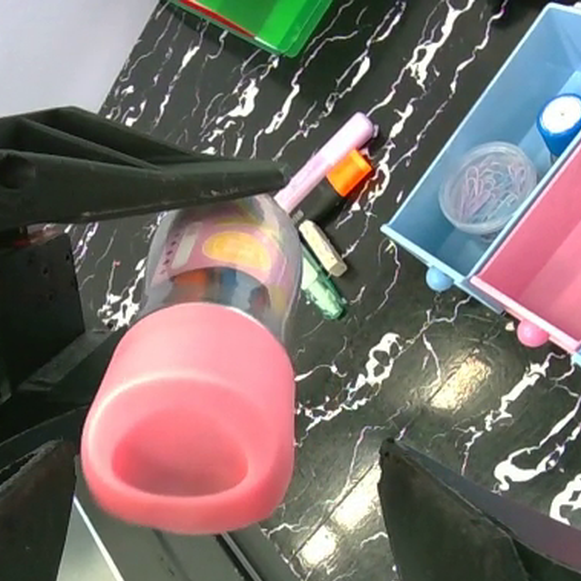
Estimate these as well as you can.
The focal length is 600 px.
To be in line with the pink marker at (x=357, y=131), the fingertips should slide 0.111 metres to the right.
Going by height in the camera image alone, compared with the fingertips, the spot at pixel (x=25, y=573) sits lower.
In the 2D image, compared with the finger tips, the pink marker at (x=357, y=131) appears higher.
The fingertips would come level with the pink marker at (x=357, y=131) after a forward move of 0.399 metres.
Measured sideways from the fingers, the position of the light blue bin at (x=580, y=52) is 0.233 metres to the right.
